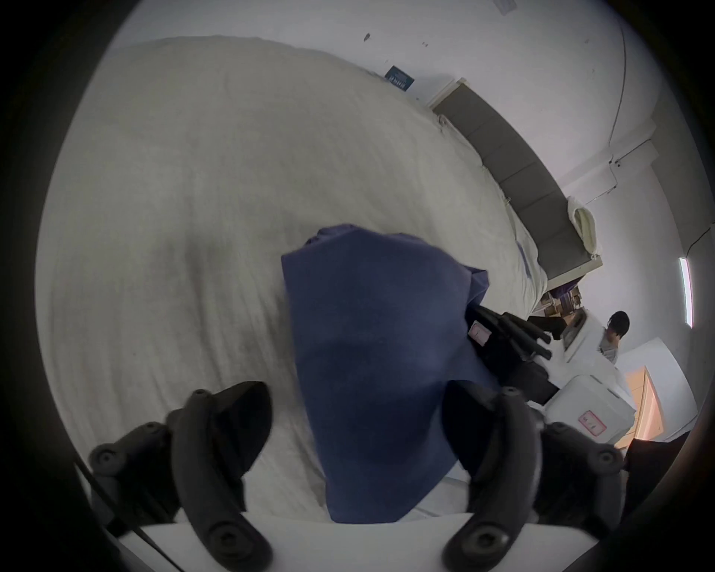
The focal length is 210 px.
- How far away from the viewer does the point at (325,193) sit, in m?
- 0.171 meters
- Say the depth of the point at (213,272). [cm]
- 10.0 centimeters
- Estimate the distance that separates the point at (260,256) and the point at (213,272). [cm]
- 3.1 centimeters
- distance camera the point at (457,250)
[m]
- 0.292 meters
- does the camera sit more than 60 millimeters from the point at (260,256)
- yes
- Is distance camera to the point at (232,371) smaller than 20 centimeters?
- yes
